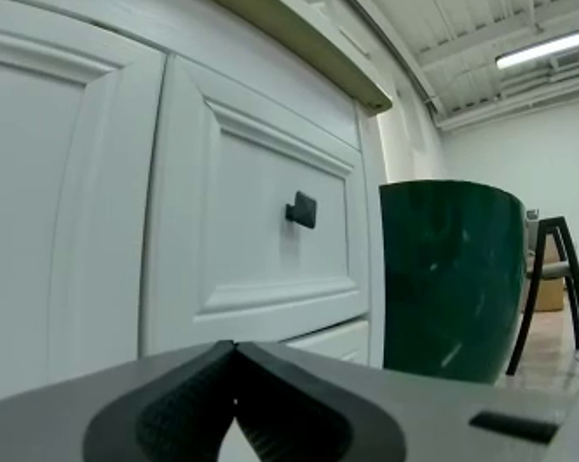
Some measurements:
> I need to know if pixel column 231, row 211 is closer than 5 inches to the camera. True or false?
False.
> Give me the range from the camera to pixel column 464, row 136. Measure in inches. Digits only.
143.9
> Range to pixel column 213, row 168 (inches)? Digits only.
7.4
